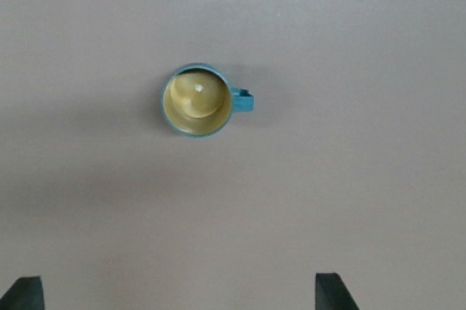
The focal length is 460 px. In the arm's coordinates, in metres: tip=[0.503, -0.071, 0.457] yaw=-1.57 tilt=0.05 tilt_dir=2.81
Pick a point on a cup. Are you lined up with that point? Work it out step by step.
Cup: pixel (200, 100)
Where the gripper would land: (204, 105)
Error right in the image: about -0.005 m
Error up in the image: about 0.006 m
Image right, in the arm's axes = (cos(yaw), sin(yaw)) = (cos(-1.57), sin(-1.57)) = (0.001, -1.000)
Image up, in the arm's axes = (-sin(yaw), cos(yaw)) = (1.000, 0.001)
Move = error right * image right + error up * image up = -0.005 * (0.001, -1.000) + 0.006 * (1.000, 0.001) = (0.006, 0.005) m
New position = tip + move = (0.503, -0.071) + (0.006, 0.005) = (0.509, -0.066) m
Distance to move = sqrt(0.006^2 + 0.005^2) = 0.008 m
Lined up (within 0.02 m)? 0.008 < 0.02, so yes
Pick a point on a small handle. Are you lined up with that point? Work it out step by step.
Small handle: pixel (243, 100)
Where the gripper would land: (204, 105)
Error right in the image: about 0.050 m
Error up in the image: about 0.008 m
Image right, in the arm's axes = (cos(yaw), sin(yaw)) = (cos(-1.57), sin(-1.57)) = (0.001, -1.000)
Image up, in the arm's axes = (-sin(yaw), cos(yaw)) = (1.000, 0.001)
Move = error right * image right + error up * image up = 0.050 * (0.001, -1.000) + 0.008 * (1.000, 0.001) = (0.008, -0.050) m
New position = tip + move = (0.503, -0.071) + (0.008, -0.050) = (0.511, -0.121) m
Distance to move = sqrt(0.008^2 + (-0.050)^2) = 0.051 m
Lined up (within 0.02 m)? 0.051 >= 0.02, so no
